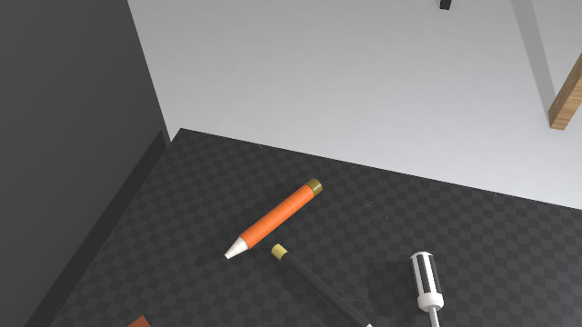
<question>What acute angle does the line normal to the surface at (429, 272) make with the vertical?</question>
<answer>8°</answer>
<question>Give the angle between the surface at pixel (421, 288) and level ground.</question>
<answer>51°</answer>
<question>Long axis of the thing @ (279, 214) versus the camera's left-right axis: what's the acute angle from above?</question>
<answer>44°</answer>
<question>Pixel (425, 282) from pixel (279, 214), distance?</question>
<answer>0.152 meters</answer>
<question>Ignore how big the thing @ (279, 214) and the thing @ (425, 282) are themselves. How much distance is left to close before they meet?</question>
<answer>0.117 meters</answer>
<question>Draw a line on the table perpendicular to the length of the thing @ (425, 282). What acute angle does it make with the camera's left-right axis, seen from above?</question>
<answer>1°</answer>
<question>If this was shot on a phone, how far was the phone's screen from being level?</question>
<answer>42°</answer>
